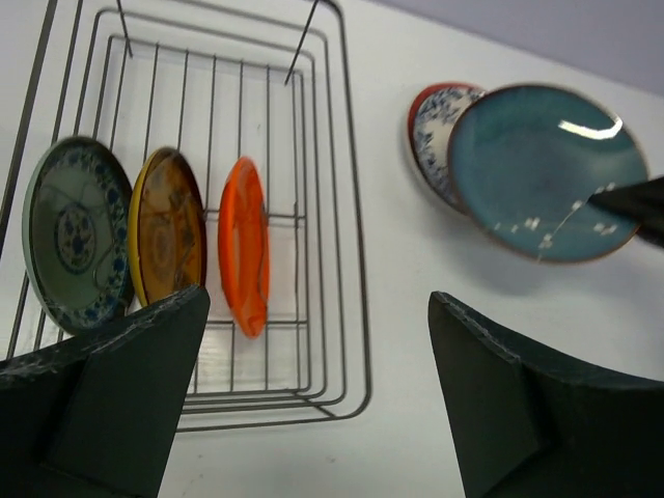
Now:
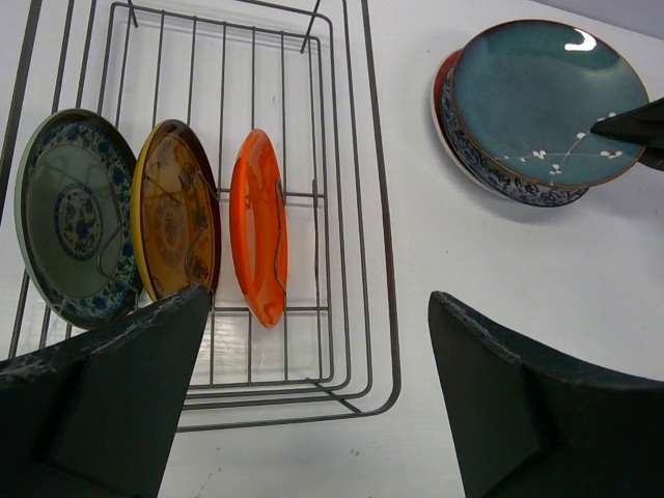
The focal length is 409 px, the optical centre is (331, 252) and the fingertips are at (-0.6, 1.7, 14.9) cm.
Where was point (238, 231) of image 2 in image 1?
[225, 247]
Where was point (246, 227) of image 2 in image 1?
[233, 244]
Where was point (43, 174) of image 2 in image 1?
[46, 194]
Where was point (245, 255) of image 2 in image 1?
[231, 270]
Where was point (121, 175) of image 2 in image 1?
[115, 195]
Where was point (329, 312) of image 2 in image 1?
[307, 326]
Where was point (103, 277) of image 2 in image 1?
[95, 290]
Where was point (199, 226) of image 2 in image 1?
[187, 244]
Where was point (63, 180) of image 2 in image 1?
[63, 199]
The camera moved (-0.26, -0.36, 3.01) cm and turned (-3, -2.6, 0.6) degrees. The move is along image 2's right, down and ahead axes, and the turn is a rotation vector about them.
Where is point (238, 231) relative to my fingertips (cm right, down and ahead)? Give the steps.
In image 1: (225, 247)
Lens distortion: small
Corrected for the turn = (225, 247) rotated by (3, 2.6, -0.6) degrees = (244, 227)
Parallax in x = 244 - 238 = 6 px, too small to triangulate
Depth ≈ 24.7 cm
Right of the camera = (x - centre x) × depth / focal length = (238 - 331) × 24.7 / 409 = -5.6 cm
Down from the camera = (y - centre y) × depth / focal length = (231 - 252) × 24.7 / 409 = -1.3 cm
Offset = (right, down, depth) - fingertips = (-5.6, -1.3, 24.7) - (-0.6, 1.7, 14.9) = (-5.0, -3.0, 9.8) cm
Is that point where the fingertips would close? no
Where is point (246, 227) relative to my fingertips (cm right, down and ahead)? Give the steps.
In image 1: (233, 244)
Lens distortion: small
Corrected for the turn = (233, 244) rotated by (3, 2.6, -0.6) degrees = (252, 224)
Parallax in x = 252 - 246 = 6 px, too small to triangulate
Depth ≈ 25.0 cm
Right of the camera = (x - centre x) × depth / focal length = (246 - 331) × 25.0 / 409 = -5.2 cm
Down from the camera = (y - centre y) × depth / focal length = (227 - 252) × 25.0 / 409 = -1.5 cm
Offset = (right, down, depth) - fingertips = (-5.2, -1.5, 25.0) - (-0.6, 1.7, 14.9) = (-4.6, -3.2, 10.1) cm
Is that point where the fingertips would close? no
